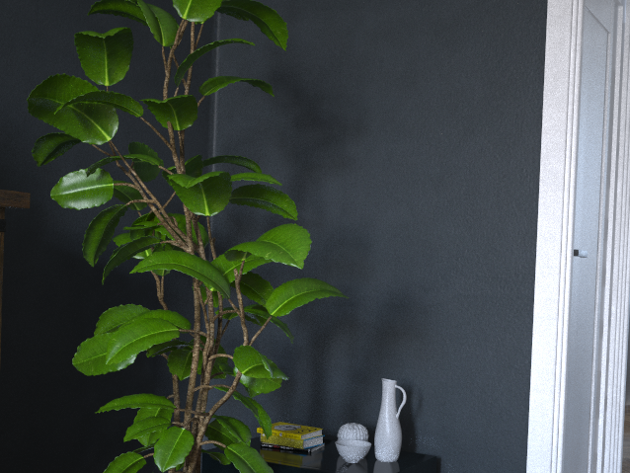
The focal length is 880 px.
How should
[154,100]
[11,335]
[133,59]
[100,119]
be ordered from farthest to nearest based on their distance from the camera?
[133,59] → [11,335] → [100,119] → [154,100]

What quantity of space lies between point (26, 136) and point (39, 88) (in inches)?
28.2

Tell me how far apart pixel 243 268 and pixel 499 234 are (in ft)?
3.65

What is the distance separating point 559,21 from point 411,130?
61 centimetres

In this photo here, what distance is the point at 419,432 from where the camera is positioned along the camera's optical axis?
3051 millimetres

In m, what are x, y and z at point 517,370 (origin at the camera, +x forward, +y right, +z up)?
(2.88, 0.67, -0.45)

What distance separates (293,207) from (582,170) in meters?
1.37

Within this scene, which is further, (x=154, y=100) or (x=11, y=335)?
(x=11, y=335)

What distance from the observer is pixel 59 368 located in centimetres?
289

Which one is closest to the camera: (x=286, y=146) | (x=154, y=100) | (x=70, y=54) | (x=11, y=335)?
(x=154, y=100)

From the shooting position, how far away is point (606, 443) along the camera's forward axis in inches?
141

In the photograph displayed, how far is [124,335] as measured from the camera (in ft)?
6.82

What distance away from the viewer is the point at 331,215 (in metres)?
3.28

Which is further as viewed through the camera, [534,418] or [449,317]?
[449,317]

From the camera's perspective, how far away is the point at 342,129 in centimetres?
328

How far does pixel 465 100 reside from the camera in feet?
9.95

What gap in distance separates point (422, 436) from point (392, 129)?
3.60 feet

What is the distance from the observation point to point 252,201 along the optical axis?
2.40m

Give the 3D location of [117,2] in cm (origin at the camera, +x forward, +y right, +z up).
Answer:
(232, -51, 61)

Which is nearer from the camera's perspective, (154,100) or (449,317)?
(154,100)

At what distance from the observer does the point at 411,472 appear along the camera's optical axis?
2.76m

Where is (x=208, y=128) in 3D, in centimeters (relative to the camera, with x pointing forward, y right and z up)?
(357, -43, 43)

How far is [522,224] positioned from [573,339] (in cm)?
57
